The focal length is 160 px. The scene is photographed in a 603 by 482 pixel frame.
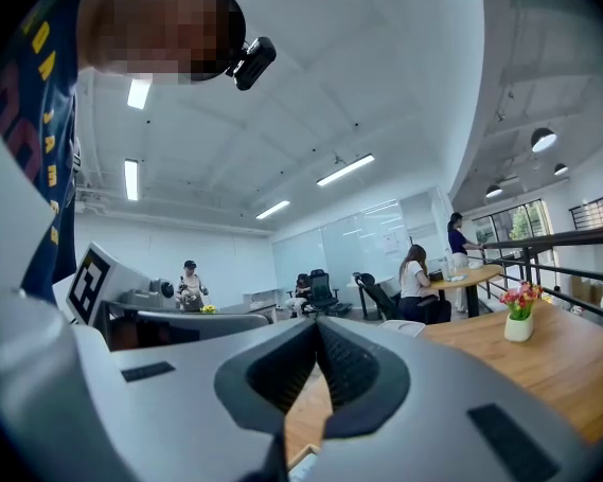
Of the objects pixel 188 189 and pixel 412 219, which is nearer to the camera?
pixel 412 219

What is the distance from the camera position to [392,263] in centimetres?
306.0

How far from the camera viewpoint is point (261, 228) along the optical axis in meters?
5.237

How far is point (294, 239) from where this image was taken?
4.881 metres

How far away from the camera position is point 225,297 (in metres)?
4.184

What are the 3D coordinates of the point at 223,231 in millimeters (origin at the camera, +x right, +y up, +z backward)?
(-2425, 287, -4716)

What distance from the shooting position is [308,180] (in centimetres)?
406.4

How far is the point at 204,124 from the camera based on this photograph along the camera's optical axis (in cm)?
224.9

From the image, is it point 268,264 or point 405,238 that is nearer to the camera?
point 405,238

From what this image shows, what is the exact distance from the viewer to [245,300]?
14.793 feet

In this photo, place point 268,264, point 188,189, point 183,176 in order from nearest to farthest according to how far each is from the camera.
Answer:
1. point 183,176
2. point 188,189
3. point 268,264

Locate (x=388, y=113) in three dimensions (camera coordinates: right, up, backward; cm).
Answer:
(159.9, 241.9, -226.9)

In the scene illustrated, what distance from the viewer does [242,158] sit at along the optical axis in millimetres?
3237

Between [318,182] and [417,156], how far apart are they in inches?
91.25

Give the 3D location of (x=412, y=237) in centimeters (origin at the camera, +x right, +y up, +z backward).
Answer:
(238.4, 6.1, -297.1)

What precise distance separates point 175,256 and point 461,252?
5950 mm

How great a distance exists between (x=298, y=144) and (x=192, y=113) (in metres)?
2.077

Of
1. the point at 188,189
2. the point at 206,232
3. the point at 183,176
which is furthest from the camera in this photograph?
the point at 206,232

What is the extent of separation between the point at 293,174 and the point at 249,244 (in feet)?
8.783

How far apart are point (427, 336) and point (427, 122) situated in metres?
3.354

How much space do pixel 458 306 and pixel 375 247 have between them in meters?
2.003

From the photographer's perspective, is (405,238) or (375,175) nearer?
(405,238)

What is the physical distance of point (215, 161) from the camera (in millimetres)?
3169
